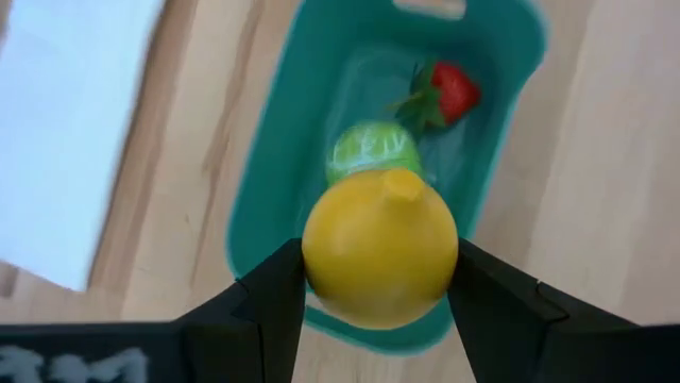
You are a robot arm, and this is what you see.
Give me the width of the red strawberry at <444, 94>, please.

That'd be about 0.035 m.

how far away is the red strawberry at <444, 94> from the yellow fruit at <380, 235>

Close to 0.109 m.

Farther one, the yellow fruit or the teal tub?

The teal tub, by depth.

